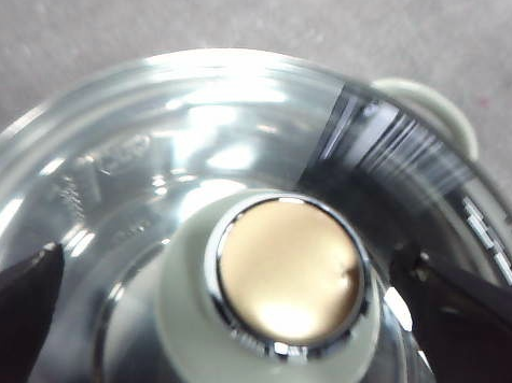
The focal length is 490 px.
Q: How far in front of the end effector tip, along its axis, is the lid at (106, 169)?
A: Approximately 0.099 m.
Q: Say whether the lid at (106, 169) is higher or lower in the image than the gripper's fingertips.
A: Higher.
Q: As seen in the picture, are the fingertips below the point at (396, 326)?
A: No.
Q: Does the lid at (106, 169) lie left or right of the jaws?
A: Left.
